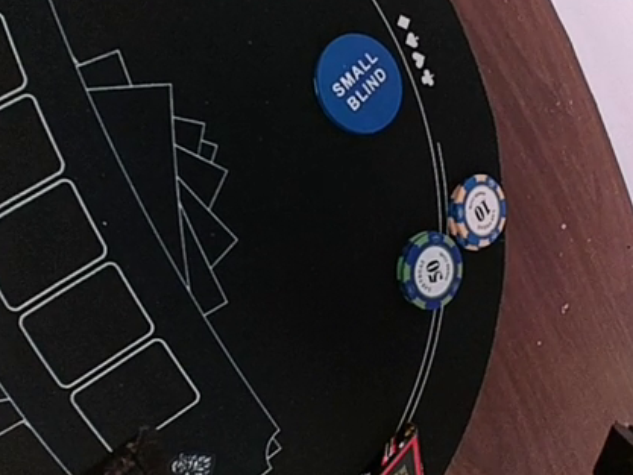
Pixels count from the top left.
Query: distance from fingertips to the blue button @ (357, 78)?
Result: Roughly 184 mm.
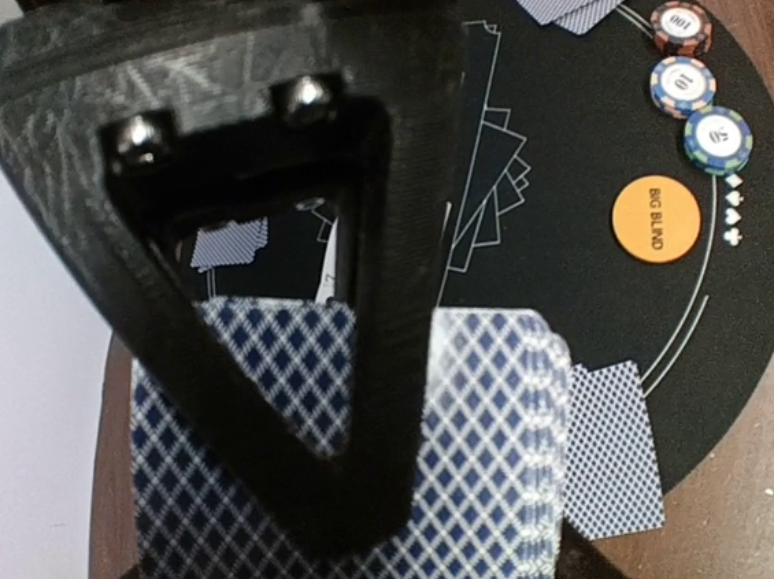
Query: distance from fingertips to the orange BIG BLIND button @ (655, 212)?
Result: Roughly 211 mm.
